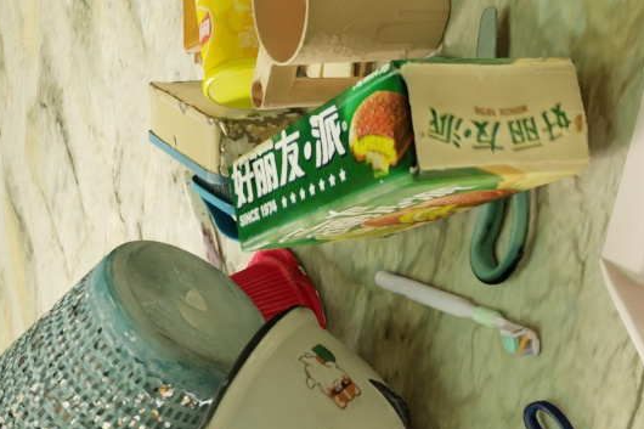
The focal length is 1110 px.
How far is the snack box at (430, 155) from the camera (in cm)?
65.8
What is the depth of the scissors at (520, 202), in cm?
71.4
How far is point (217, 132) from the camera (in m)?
0.931
